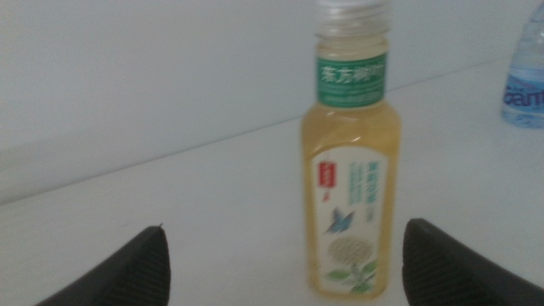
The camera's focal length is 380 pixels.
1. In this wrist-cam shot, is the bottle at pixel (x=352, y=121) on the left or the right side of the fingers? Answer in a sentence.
Pretty sure it's right.
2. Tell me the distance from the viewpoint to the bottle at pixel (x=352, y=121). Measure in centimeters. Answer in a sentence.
It's about 21.9 centimeters away.
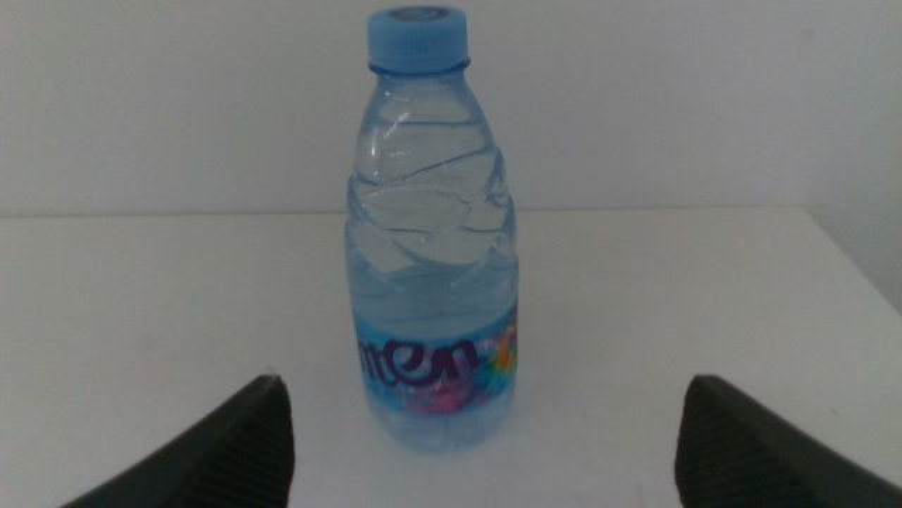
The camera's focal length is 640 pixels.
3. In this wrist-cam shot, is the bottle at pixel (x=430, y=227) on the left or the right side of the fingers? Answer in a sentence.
Pretty sure it's left.
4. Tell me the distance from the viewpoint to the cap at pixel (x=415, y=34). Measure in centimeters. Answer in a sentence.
It's about 18.9 centimeters away.
